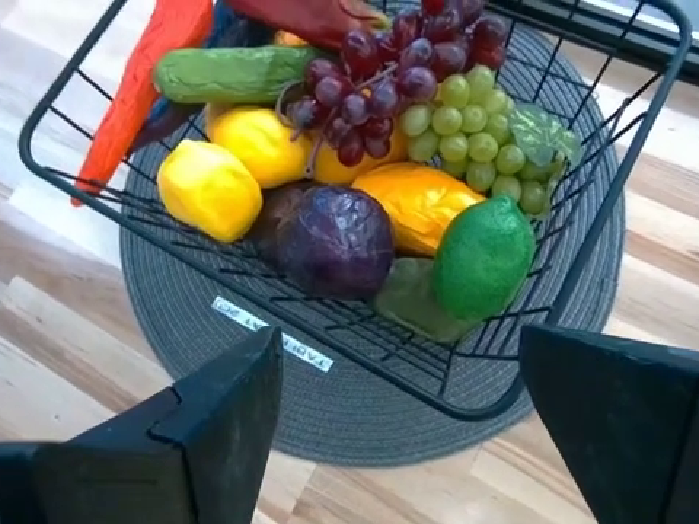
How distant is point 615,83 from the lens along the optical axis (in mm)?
351

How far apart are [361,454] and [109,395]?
0.187 m

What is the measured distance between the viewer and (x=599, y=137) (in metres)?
0.339

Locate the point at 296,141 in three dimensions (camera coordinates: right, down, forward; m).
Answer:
(-0.033, -0.075, 0.294)

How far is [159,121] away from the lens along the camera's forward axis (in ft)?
0.974

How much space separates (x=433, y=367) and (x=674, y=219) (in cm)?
19.8

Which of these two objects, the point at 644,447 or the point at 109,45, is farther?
the point at 109,45

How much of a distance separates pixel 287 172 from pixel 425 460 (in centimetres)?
20.7

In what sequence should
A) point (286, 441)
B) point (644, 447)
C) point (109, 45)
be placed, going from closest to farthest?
point (644, 447) < point (286, 441) < point (109, 45)

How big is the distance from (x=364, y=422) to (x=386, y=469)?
0.106 feet

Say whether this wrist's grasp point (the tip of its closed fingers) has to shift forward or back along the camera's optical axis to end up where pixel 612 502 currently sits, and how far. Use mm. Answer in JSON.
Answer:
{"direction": "back", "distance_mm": 34}

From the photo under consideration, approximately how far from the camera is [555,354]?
8.9cm

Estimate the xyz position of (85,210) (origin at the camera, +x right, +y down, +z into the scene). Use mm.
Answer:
(-214, -42, 385)

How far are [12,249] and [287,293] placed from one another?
0.235 m

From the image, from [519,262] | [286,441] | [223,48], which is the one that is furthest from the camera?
[286,441]

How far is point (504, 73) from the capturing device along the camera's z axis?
1.178 feet

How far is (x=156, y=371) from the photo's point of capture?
1.126 feet

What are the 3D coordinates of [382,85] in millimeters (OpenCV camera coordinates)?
(18, -94, 250)

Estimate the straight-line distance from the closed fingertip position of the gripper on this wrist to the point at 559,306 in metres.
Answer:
0.118

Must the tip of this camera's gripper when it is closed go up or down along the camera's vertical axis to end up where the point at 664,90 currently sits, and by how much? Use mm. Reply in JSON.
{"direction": "up", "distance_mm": 97}

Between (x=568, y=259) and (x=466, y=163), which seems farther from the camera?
(x=568, y=259)

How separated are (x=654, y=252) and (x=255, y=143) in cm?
27.6

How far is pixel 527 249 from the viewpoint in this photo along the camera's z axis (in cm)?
23.9

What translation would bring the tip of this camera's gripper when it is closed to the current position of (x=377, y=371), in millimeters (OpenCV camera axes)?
(-1, 27, 89)

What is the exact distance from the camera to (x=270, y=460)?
318mm

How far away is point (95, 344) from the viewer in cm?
35.5
